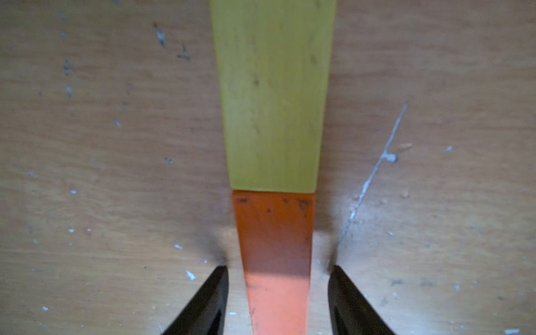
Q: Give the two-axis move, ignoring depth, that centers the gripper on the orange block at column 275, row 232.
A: The offset is 0 mm right and 35 mm up.
